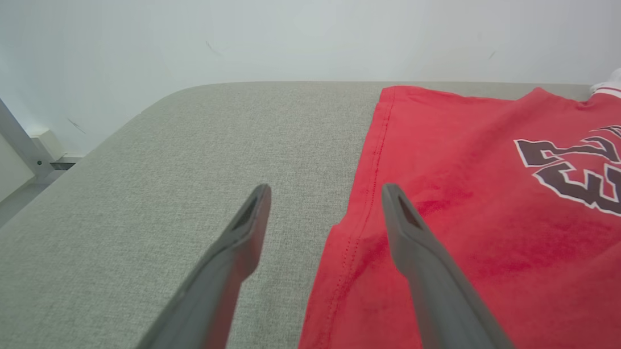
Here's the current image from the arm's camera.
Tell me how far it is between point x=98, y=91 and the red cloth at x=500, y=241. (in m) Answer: Approx. 0.888 m
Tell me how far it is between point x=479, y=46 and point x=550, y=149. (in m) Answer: Approx. 0.403 m
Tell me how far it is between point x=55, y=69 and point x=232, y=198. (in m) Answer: Approx. 0.781 m
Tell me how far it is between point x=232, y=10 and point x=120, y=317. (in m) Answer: Approx. 0.581 m
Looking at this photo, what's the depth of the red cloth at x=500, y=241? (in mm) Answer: Approx. 164 mm
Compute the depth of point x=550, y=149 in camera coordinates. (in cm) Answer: Approx. 23.9 cm
